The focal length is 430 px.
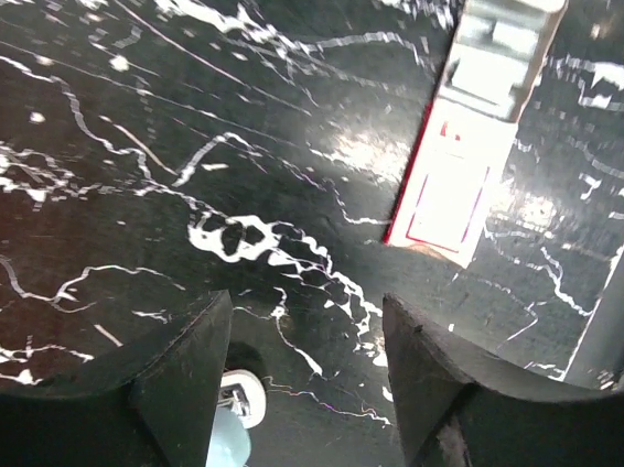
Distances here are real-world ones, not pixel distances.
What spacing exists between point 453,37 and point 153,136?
0.479 ft

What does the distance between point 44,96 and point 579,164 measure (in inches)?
10.09

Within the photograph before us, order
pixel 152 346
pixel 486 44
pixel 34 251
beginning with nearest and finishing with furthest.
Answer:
pixel 152 346 → pixel 486 44 → pixel 34 251

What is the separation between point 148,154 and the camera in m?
0.208

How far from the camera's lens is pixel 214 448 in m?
0.165

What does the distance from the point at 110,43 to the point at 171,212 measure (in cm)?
8.3

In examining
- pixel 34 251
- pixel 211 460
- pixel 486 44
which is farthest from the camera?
pixel 34 251

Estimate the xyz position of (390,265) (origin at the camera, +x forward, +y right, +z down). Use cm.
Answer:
(21.0, 3.9, 1.6)

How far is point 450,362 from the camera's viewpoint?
8.7 cm

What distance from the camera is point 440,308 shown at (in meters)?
0.212

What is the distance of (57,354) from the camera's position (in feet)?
0.723

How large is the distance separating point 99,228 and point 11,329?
0.074m

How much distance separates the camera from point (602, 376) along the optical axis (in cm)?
22.0

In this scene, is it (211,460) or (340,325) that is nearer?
(211,460)

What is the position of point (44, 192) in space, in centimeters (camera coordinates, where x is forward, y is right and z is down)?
(21.1, -13.2, -2.0)

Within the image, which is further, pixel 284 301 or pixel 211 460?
pixel 284 301

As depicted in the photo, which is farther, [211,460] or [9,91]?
[9,91]

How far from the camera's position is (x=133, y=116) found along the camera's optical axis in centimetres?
20.6

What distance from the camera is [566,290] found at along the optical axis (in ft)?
0.686

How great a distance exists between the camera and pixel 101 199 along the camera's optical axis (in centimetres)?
21.1

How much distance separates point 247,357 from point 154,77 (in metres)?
0.144

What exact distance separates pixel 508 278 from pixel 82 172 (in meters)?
0.215

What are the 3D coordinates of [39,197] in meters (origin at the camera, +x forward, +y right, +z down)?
(0.211, -0.135, -0.018)
